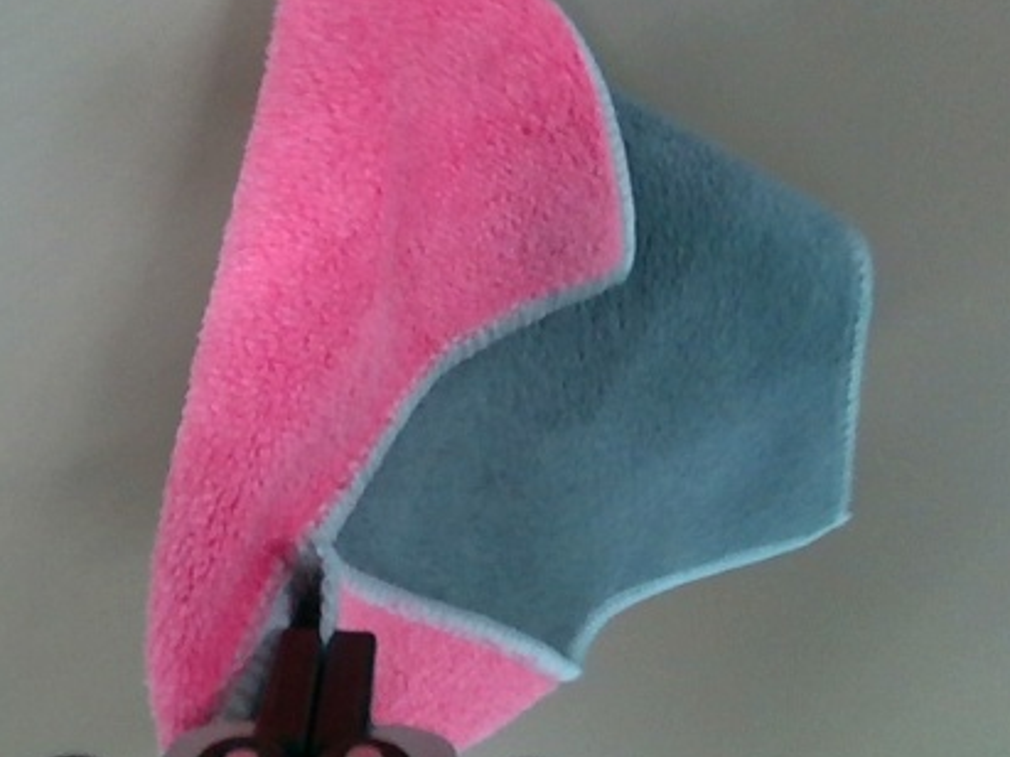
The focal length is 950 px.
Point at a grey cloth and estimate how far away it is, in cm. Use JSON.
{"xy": [642, 443], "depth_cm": 24.3}
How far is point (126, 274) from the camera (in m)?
0.222
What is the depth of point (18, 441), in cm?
22.8
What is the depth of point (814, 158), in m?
0.251
